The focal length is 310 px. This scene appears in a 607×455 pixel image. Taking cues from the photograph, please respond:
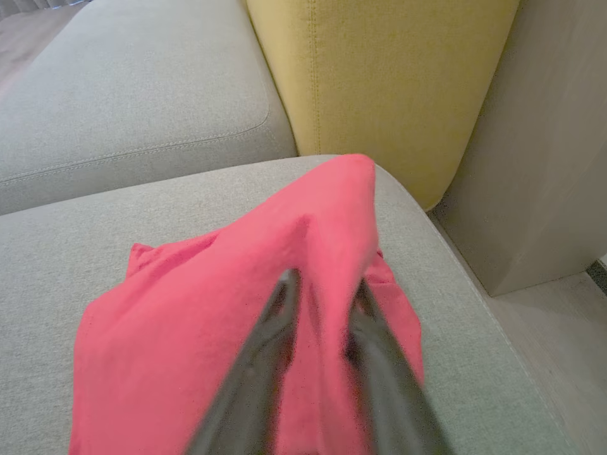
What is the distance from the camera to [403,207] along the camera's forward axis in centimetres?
33.6

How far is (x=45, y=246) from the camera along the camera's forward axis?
11.80 inches

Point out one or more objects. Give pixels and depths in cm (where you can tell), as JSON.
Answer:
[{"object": "mustard-yellow backrest", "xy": [379, 76], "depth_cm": 42.8}, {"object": "garment", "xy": [183, 329]}, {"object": "flat beige panel", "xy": [575, 127], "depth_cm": 37.9}, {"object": "seat cushion", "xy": [7, 303], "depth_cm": 25.1}]

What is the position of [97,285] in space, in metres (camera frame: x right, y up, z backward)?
(-0.171, -0.049, -0.260)

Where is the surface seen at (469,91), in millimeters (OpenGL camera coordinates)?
(249, 203, -469)

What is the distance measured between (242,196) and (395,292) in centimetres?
19.8

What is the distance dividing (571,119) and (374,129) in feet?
0.84

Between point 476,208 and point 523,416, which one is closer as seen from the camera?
point 523,416

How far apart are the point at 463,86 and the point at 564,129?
14.9cm

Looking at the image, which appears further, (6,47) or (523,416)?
(6,47)

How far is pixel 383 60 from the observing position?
0.41m

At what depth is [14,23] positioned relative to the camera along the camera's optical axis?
249.9cm

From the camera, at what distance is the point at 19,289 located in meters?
0.26

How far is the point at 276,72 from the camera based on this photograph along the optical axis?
591 millimetres

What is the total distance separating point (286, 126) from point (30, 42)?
254.4cm

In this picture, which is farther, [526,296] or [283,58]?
[526,296]

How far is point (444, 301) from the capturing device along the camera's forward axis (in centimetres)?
23.9

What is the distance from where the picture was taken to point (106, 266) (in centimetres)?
27.5
